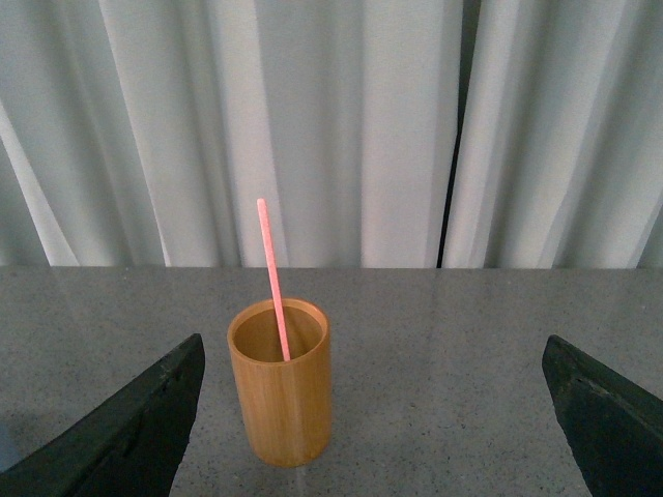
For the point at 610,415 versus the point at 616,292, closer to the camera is the point at 610,415.
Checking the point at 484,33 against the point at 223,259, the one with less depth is the point at 484,33.
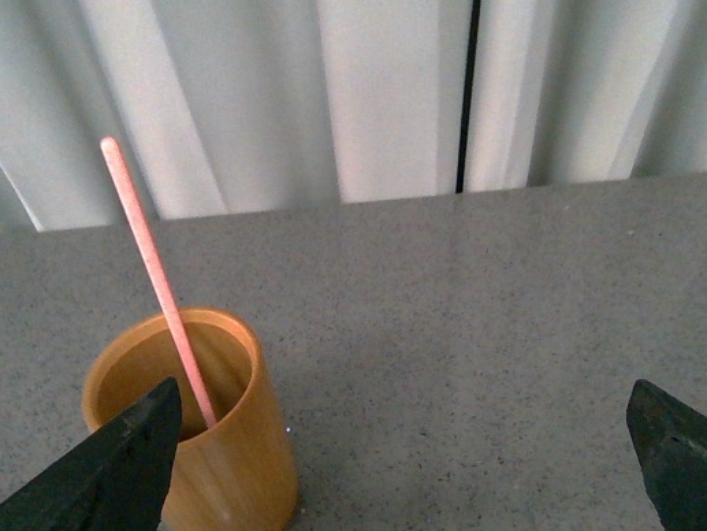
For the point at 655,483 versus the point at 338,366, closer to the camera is the point at 655,483.
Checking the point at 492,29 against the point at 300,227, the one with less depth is the point at 492,29.
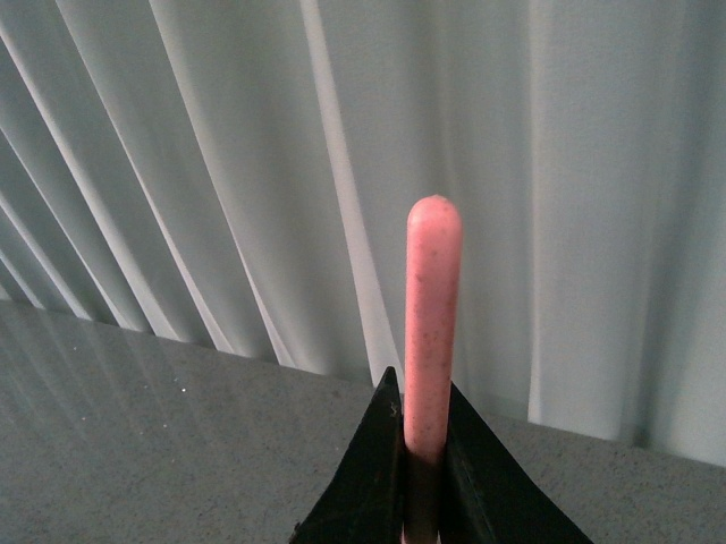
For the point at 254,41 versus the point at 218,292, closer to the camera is the point at 254,41.
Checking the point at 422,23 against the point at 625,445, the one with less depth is the point at 422,23.
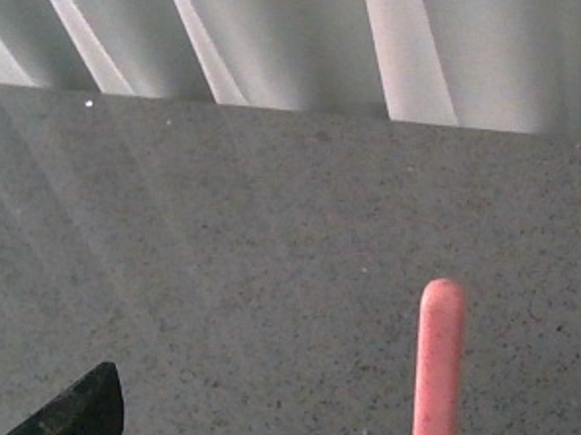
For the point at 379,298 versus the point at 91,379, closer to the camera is the point at 91,379.
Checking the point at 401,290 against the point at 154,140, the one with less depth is the point at 401,290.
